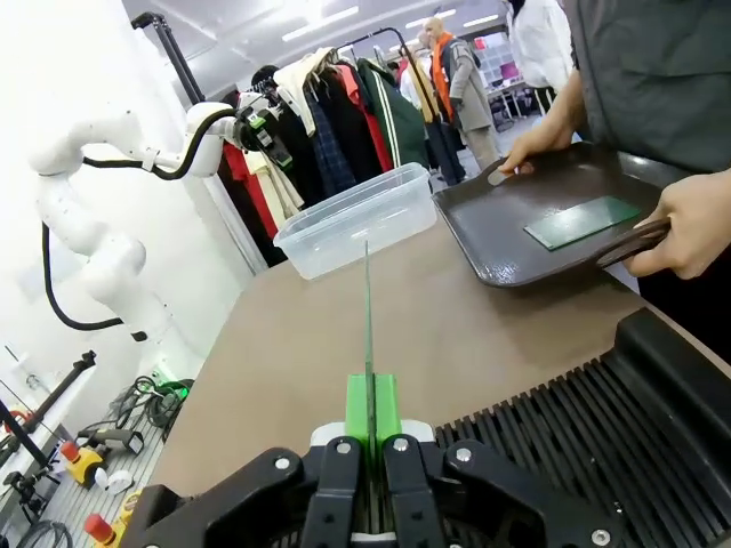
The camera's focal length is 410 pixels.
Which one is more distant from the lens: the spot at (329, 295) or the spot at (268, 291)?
It would be the spot at (268, 291).
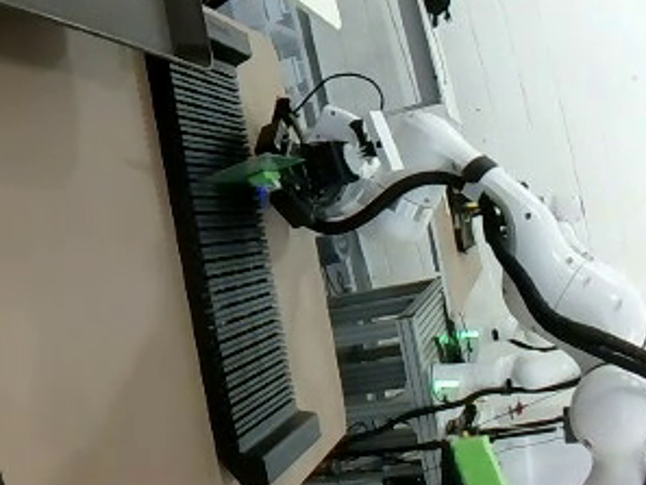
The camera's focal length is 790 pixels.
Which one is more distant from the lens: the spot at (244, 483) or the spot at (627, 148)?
It would be the spot at (627, 148).
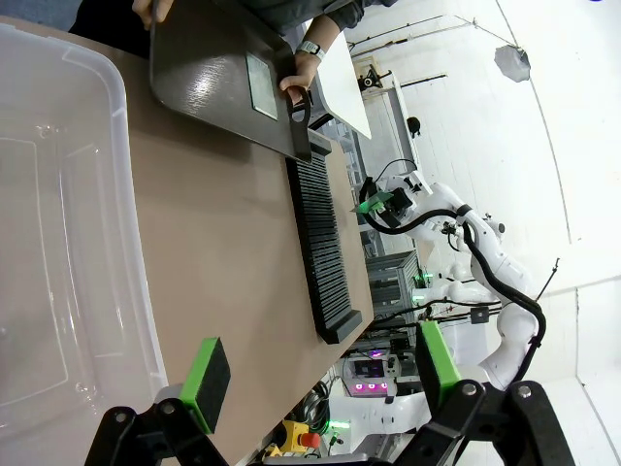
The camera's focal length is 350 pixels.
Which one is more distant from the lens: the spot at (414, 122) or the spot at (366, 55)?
It would be the spot at (366, 55).
